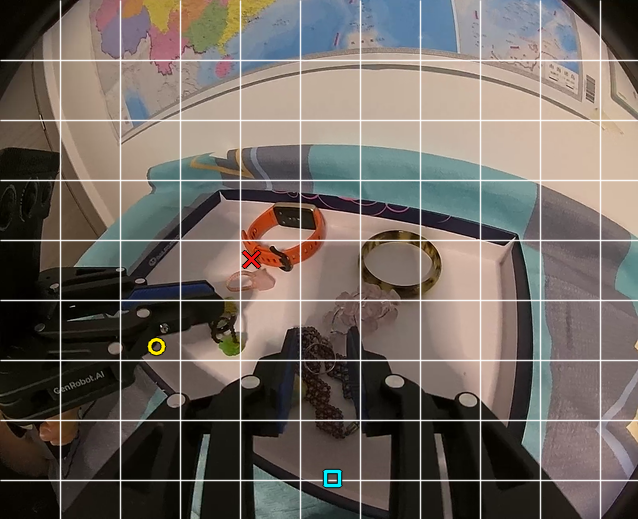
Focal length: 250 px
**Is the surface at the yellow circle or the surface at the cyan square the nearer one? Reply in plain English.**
I'd say the surface at the cyan square.

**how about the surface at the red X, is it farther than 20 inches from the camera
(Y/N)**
N

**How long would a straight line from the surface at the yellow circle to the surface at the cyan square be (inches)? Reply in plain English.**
Somewhere around 6.2 inches.

